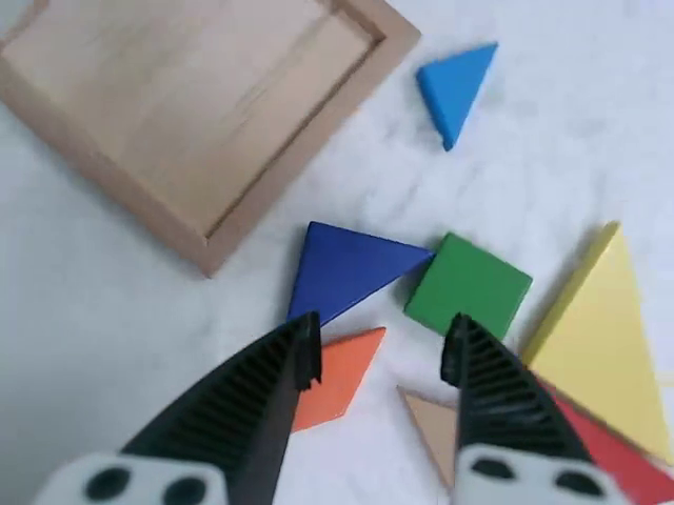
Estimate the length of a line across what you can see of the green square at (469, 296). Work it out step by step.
Actual size ~ 3.7 cm
Edges: (424, 271), (512, 320)
Size in pixels = sqrt((512 - 424)**2 + (320 - 271)**2) = 101 px
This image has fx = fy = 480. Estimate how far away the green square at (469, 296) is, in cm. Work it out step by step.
Distance = focal length * actual size / size in pixels = 480 * 3.7 / 101 = 17.6 cm
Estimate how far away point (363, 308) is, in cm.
18.6
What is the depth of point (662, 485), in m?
0.183
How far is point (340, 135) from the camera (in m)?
0.193
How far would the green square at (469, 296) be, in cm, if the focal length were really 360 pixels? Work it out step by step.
Distance = focal length * actual size / size in pixels = 360 * 3.7 / 101 = 13.2 cm
